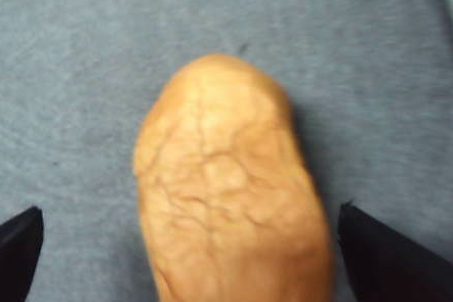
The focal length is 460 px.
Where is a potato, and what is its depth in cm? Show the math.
Pixel: (234, 218)
Edges: (142, 233), (315, 191)
Span in pixels = sqrt((315 - 142)^2 + (233 - 191)^2) = 178 px
Actual span ≈ 4.6 cm
Distance = focal length * actual span / span in pixels = 460 * 4.6 / 178 = 11.9 cm
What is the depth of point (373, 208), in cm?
16.0
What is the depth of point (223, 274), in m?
0.113
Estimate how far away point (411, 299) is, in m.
0.088
